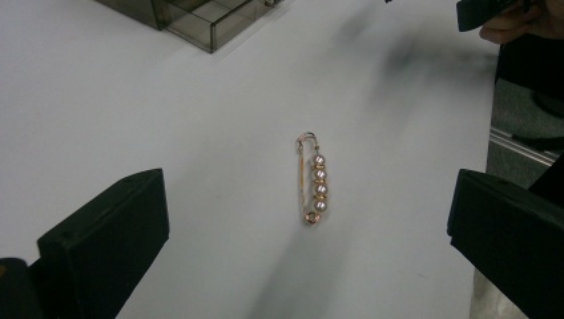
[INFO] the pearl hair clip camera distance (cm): 20
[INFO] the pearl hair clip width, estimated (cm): 2
